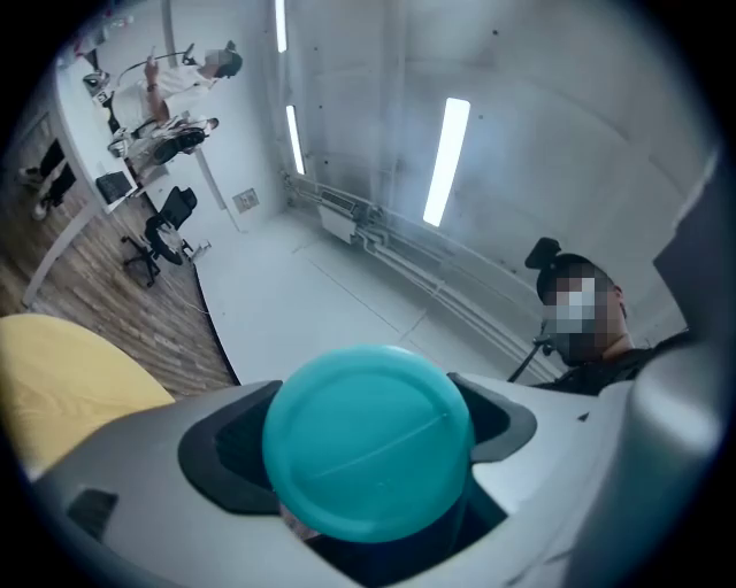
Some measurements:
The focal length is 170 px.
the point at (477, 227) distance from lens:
2.40 metres
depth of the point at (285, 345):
2.46 metres
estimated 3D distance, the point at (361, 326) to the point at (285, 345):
1.21 metres
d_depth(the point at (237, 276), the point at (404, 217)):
0.90 metres
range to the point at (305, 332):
2.59 metres
